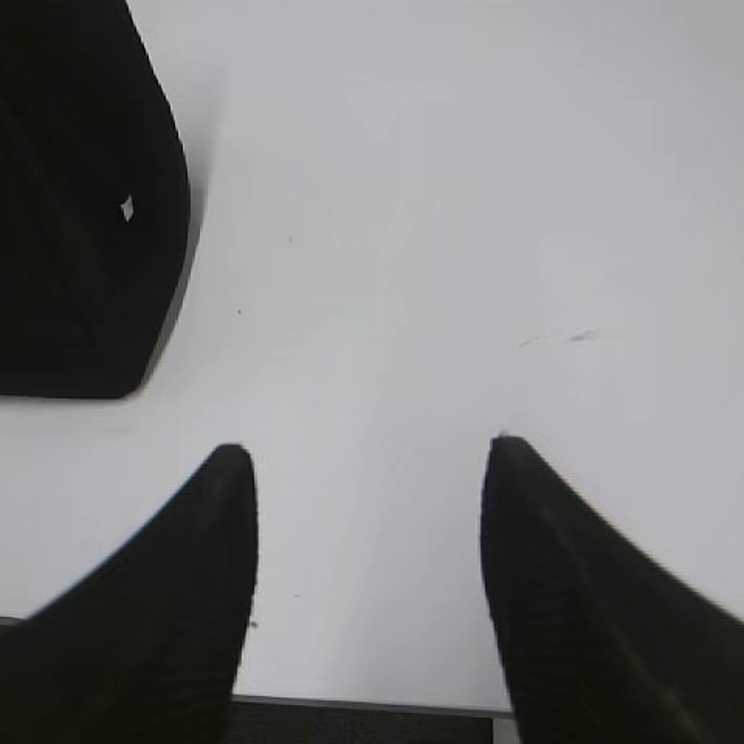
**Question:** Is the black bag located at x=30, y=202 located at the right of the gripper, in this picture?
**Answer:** nope

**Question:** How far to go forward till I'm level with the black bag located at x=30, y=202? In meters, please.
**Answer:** about 0.197 m

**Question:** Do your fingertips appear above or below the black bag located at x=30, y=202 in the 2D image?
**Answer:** below

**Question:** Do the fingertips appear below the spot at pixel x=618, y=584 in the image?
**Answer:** nope

